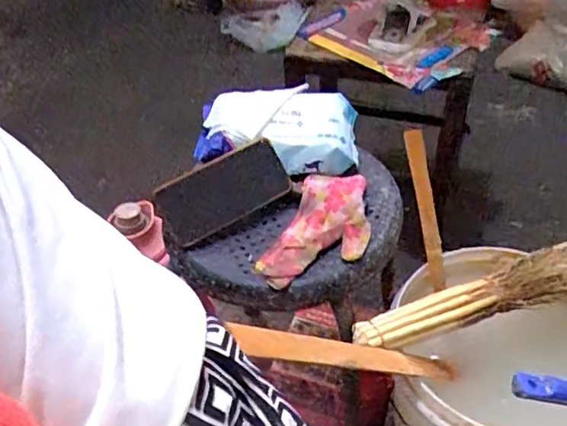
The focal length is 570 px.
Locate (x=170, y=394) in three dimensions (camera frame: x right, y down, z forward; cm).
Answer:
(-4.2, 6.8, 21.2)

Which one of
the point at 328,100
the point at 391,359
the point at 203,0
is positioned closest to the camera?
the point at 391,359

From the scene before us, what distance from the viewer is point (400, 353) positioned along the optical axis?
1.972 ft

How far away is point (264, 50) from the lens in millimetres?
1883

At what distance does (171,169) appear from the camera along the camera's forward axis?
767 mm

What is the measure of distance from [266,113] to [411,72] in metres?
0.333

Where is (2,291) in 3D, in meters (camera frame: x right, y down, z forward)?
(-0.092, 0.026, 0.186)

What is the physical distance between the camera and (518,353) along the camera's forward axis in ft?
2.232

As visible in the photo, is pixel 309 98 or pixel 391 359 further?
pixel 309 98

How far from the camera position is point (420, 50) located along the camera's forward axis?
104.6 centimetres

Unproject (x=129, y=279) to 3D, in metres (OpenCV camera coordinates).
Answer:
(-0.062, 0.026, 0.227)

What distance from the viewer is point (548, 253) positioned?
663 mm

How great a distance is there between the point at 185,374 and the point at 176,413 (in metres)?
0.015

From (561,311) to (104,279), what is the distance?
0.576 m

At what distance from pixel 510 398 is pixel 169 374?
0.618 m

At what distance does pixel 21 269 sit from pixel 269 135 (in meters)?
0.548

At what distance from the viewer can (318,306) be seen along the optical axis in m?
0.614

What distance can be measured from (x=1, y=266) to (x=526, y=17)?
2202 mm

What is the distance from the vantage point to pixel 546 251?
0.667 m

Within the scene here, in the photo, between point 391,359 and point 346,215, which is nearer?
point 391,359

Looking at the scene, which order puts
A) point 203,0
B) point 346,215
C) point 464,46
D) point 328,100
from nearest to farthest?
1. point 346,215
2. point 328,100
3. point 464,46
4. point 203,0

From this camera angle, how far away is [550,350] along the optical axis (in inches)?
26.18

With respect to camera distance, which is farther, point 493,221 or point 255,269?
point 493,221
